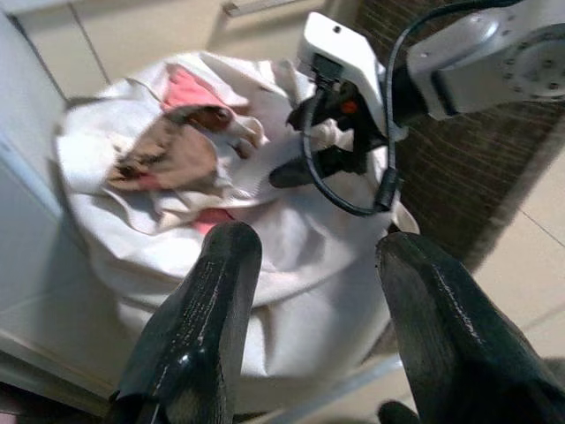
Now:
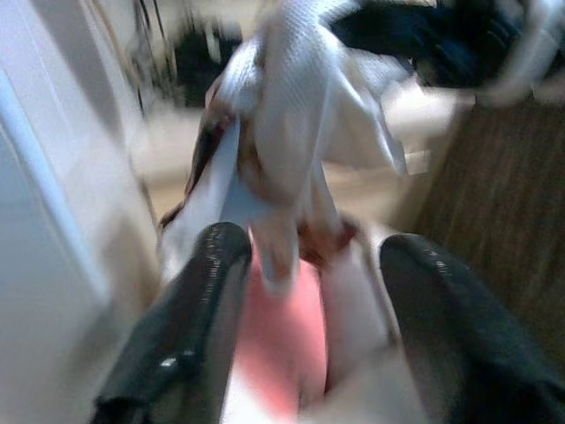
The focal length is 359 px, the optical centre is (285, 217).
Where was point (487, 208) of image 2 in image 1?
[410, 20]
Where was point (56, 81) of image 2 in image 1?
out of view
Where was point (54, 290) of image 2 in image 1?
out of view
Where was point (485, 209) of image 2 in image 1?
[408, 21]
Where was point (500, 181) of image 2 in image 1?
out of view
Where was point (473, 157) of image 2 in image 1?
out of view
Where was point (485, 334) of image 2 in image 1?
on the gripper
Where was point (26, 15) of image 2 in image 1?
out of view
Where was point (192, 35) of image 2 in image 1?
out of view
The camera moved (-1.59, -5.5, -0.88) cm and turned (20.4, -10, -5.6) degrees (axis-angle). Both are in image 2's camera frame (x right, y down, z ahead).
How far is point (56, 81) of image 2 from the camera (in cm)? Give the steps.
In image 1: out of view, so can't triangulate
Depth ≈ 26.3 cm
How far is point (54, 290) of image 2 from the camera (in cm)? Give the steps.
In image 1: out of view, so can't triangulate
Depth ≈ 26.3 cm
